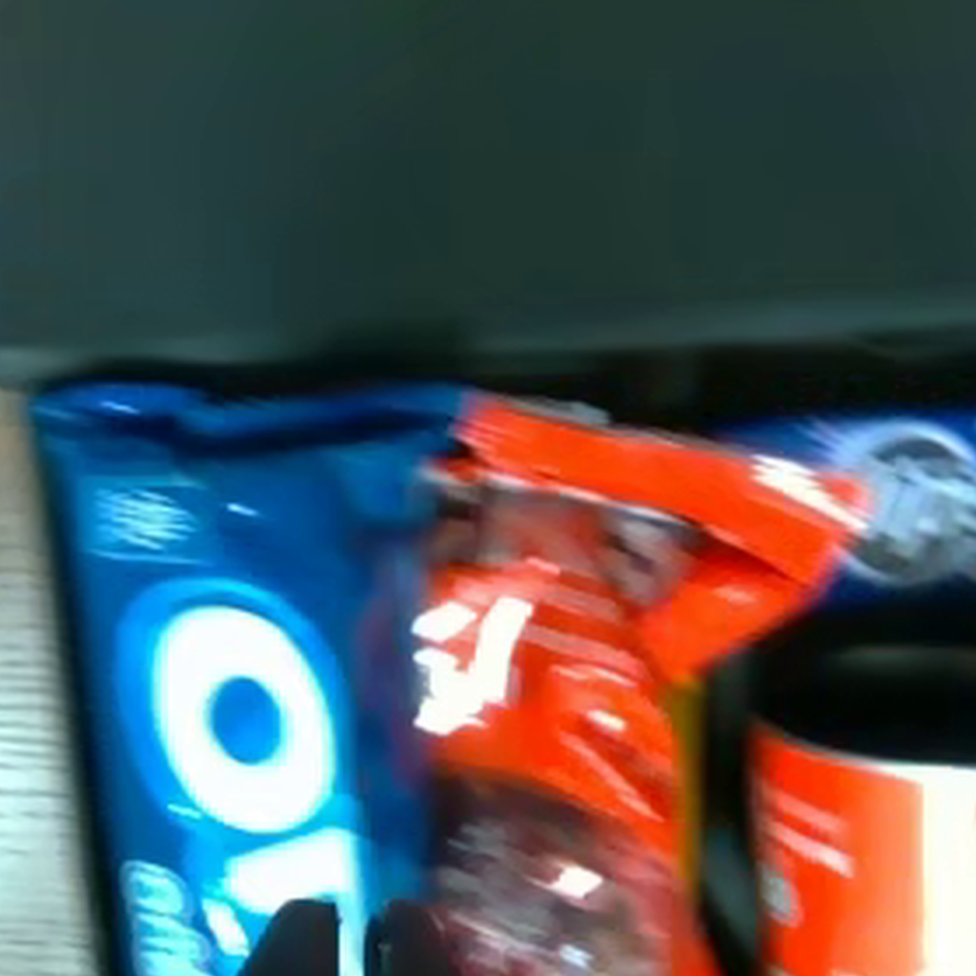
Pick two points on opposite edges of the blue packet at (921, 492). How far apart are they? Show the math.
Actual span ≈ 3.6 cm
Endpoints: (918, 410), (926, 595)
Span in pixels = √((926 − 918)² + (595 − 410)²) = 185 px
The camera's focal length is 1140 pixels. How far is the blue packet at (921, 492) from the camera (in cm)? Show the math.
Depth = focal length × actual span / span in pixels = 1140 × 3.6 / 185 = 22.2 cm
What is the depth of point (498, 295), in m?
0.152
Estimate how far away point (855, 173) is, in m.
0.154
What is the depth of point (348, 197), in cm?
15.5
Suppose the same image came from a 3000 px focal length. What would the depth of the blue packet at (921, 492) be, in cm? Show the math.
Depth = focal length × actual span / span in pixels = 3000 × 3.6 / 185 = 58.4 cm
